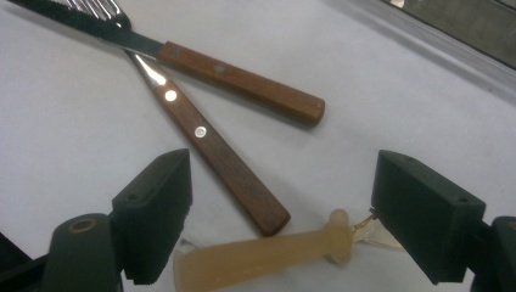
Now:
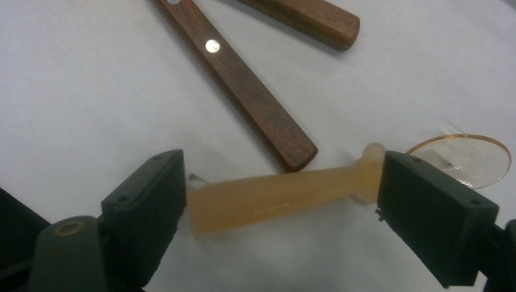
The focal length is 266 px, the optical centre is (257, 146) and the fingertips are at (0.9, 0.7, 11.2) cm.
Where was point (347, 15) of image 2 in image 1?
[312, 98]
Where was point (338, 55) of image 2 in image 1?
[309, 130]
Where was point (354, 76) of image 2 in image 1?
[324, 147]
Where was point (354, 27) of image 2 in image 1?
[319, 108]
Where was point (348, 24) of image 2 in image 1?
[314, 107]
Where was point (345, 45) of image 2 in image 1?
[312, 123]
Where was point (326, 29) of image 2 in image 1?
[295, 112]
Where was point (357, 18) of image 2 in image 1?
[321, 101]
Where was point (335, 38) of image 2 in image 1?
[304, 118]
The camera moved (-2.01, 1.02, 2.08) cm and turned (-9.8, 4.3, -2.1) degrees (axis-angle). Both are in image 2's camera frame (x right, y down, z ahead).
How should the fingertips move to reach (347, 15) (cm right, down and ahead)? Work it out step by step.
In image 1: (312, 98)
Lens distortion: small
Corrected for the turn = (312, 98) rotated by (9.8, -4.3, 2.1) degrees = (296, 52)
Shift in x = 296 - 347 = -51 px
Pixels from centre = 296 - 257 = 39 px
Depth = (focal length * move right - pixels from centre * move ahead) / shift = (266 * (-2.01) - 39 * 2.08) / (-51) = (-534.66 - 81.12) / (-51) = -615.78 / (-51) = 12.1 cm
Right of the camera = (x - centre x) * depth / focal length = (347 - 257) * 12.1 / 266 = 4.1 cm
Down from the camera = (y - centre y) * depth / focal length = (15 - 146) * 12.1 / 266 = -6.0 cm
Offset = (right, down, depth) - fingertips = (4.1, -6.0, 12.1) - (0.9, 0.7, 11.2) = (3.2, -6.7, 0.9) cm
Between the fingers? no
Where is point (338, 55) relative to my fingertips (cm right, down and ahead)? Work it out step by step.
In image 1: (309, 130)
Lens distortion: small
Corrected for the turn = (309, 130) rotated by (9.8, -4.3, 2.1) degrees = (291, 85)
Shift in x = 291 - 338 = -47 px
Pixels from centre = 291 - 257 = 34 px
Depth = (focal length * move right - pixels from centre * move ahead) / shift = (266 * (-2.01) - 34 * 2.08) / (-47) = (-534.66 - 70.72) / (-47) = -605.38 / (-47) = 12.9 cm
Right of the camera = (x - centre x) * depth / focal length = (338 - 257) * 12.9 / 266 = 3.9 cm
Down from the camera = (y - centre y) * depth / focal length = (55 - 146) * 12.9 / 266 = -4.4 cm
Offset = (right, down, depth) - fingertips = (3.9, -4.4, 12.9) - (0.9, 0.7, 11.2) = (3.0, -5.1, 1.7) cm
Between the fingers? no
